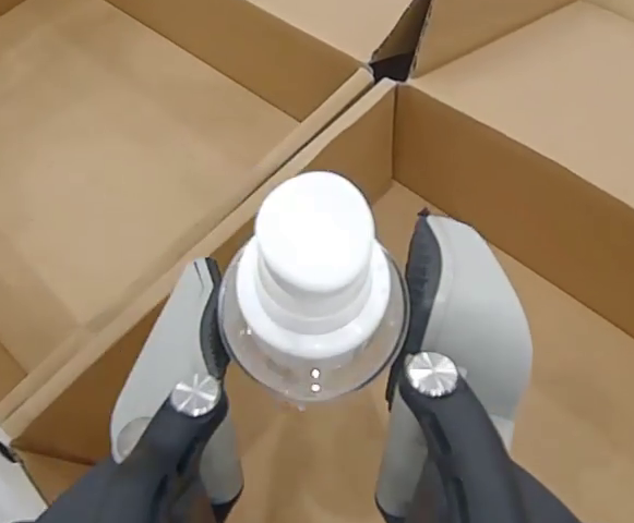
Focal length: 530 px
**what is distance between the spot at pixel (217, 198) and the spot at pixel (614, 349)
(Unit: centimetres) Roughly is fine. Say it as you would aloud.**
twenty-one centimetres

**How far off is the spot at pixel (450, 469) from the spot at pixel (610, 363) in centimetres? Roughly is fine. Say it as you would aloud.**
nineteen centimetres

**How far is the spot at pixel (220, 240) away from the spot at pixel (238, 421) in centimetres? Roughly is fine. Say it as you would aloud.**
nine centimetres

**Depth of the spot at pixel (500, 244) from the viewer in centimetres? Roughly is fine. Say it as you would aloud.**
twenty-six centimetres

